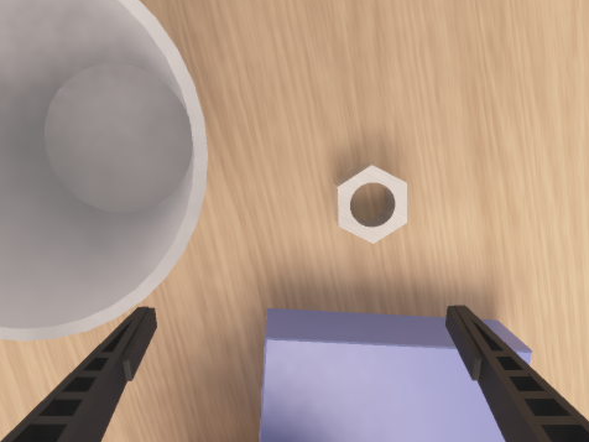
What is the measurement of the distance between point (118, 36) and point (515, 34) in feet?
0.465

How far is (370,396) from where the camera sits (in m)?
0.181

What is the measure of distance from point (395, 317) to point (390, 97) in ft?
0.288

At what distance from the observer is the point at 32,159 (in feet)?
0.577

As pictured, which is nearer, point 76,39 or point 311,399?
point 76,39

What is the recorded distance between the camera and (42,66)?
16.2 cm

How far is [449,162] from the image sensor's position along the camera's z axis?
0.195 meters

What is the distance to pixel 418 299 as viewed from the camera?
0.676 feet

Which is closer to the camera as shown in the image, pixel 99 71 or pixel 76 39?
pixel 76 39

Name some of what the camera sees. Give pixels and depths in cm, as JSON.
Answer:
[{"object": "nut", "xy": [387, 216], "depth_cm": 18.9}, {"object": "cup", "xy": [76, 159], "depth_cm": 18.5}, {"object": "block", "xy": [373, 391], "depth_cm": 18.1}]

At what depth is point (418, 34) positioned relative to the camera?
0.609ft

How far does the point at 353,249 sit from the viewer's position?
0.659 feet

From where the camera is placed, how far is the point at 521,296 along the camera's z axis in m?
0.208

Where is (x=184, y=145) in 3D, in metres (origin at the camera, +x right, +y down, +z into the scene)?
(-0.041, -0.028, 0.186)

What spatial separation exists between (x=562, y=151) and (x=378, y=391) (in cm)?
11.8

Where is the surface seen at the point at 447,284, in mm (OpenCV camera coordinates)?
(63, 26, 205)

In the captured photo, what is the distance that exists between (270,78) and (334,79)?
0.080 feet

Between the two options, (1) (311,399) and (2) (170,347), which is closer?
(1) (311,399)
